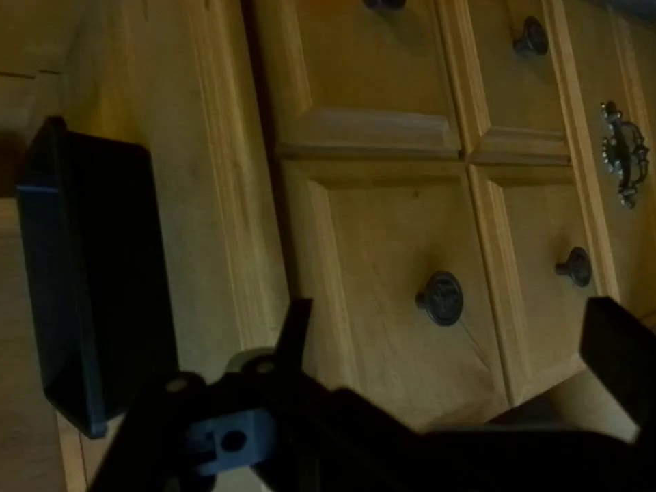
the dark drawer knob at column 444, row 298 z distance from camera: 28 cm.
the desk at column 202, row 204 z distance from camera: 25 cm.
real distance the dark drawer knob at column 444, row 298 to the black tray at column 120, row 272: 18 cm.
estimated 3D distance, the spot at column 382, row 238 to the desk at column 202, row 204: 10 cm.
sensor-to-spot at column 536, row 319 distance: 36 cm.
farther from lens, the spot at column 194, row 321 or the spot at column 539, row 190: The spot at column 539, row 190.
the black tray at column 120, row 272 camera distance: 28 cm.
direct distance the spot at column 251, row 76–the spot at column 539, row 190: 25 cm.
